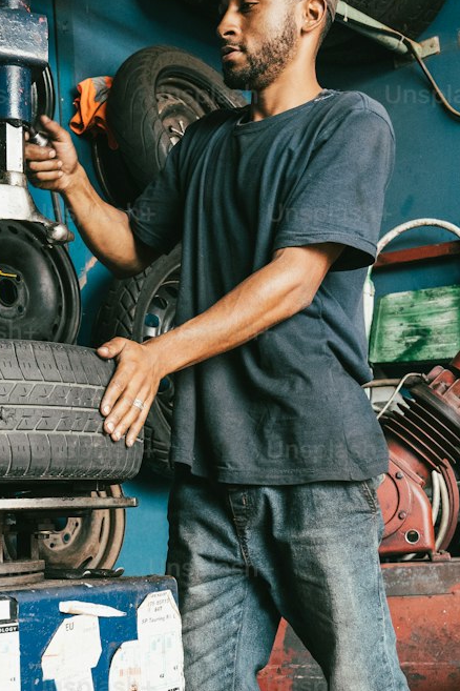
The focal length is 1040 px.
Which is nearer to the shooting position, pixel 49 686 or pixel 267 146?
pixel 49 686

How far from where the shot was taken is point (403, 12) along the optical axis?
4.01 metres

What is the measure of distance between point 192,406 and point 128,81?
5.80 ft

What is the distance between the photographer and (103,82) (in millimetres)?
3436

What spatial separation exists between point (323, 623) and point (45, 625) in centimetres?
56

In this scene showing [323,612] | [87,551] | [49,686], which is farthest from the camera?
[87,551]

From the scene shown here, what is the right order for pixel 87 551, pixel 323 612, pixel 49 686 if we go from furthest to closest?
pixel 87 551 > pixel 323 612 > pixel 49 686

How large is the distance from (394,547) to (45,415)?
1.73 m

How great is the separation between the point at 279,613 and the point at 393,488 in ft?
3.81

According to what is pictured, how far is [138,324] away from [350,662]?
5.61ft

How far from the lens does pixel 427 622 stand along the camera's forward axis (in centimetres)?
258

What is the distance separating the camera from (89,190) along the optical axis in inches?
73.1

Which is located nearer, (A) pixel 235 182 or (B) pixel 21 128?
(B) pixel 21 128

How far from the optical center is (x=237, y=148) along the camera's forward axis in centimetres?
189

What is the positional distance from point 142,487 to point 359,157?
6.84 feet

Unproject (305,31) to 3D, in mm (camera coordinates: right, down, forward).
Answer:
(133, -568, 1910)

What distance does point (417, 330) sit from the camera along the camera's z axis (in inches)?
156

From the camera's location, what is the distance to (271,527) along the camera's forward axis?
5.68ft

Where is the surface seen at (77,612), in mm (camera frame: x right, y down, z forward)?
(-199, 347, 1326)

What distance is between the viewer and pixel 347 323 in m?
1.76

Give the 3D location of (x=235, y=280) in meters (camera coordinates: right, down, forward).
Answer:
(0.01, -0.12, 1.85)

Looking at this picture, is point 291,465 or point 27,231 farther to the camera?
point 27,231

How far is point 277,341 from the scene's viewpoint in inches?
67.4
